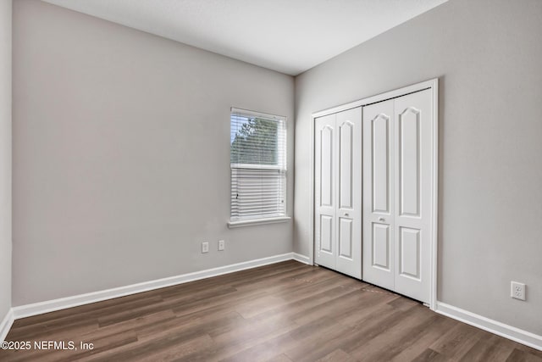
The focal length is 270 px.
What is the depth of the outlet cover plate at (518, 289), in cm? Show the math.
Edges: (518, 282), (518, 299)
Physical span ≈ 13.5 cm
Apparent span = 299 - 282 = 17 px
Distance = focal length * physical span / apparent span = 270 * 13.5 / 17 = 214.4 cm
